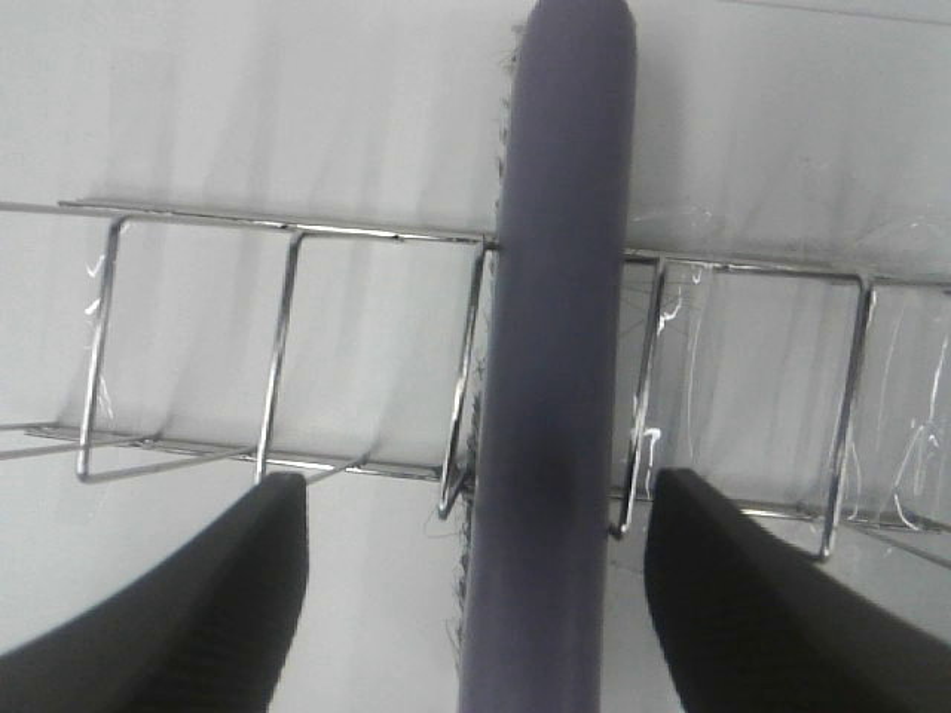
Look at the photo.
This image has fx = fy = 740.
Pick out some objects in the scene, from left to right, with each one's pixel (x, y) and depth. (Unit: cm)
- metal wire rack: [100, 456], 26.0 cm
- dark gray cylindrical rod: [534, 605], 14.7 cm

